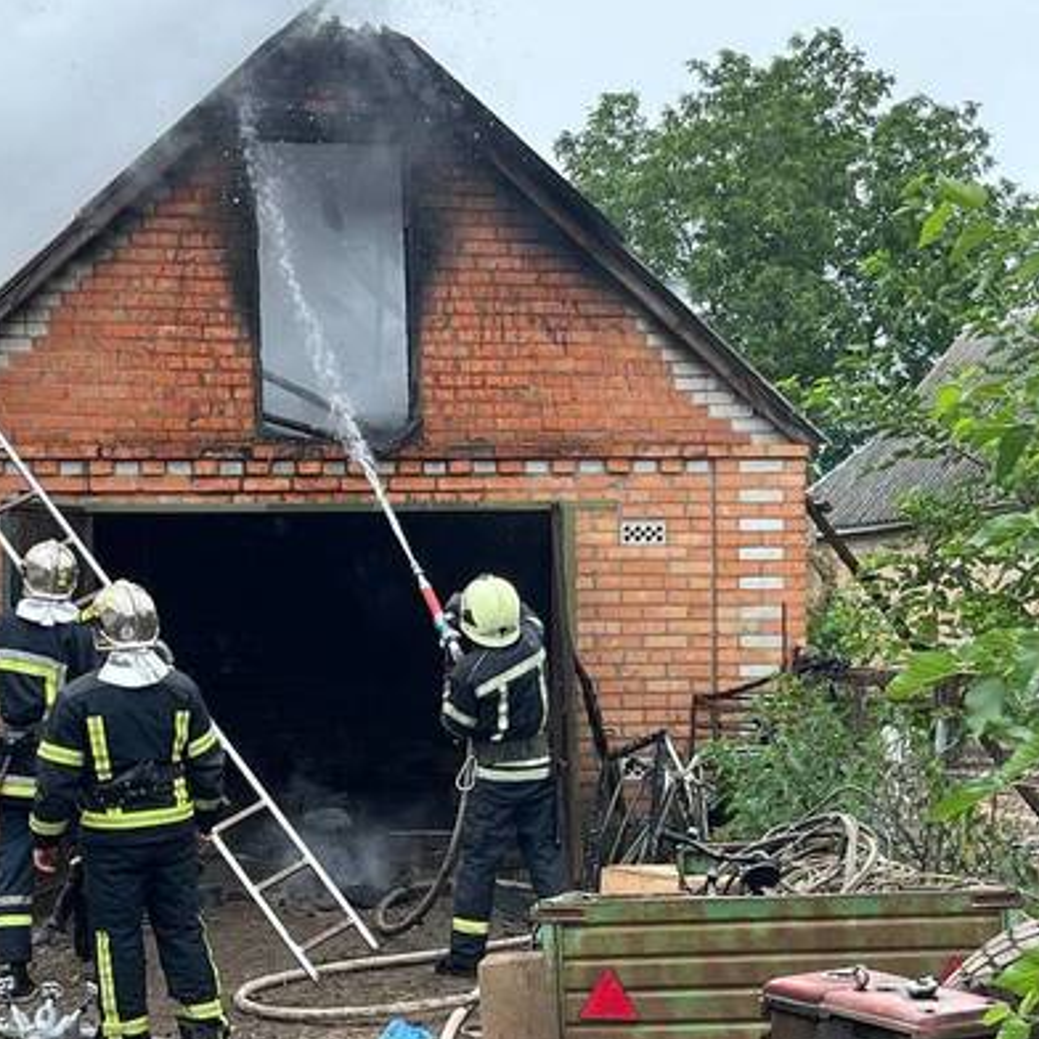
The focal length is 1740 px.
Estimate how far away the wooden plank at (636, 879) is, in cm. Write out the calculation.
Edges: (599, 879), (683, 880)
Actual size ≈ 33.5 cm
Size in pixels = sqrt((683 - 599)^2 + (880 - 879)^2) = 84 px
Depth = focal length * actual size / size in pixels = 1740 * 33.5 / 84 = 693.9 cm
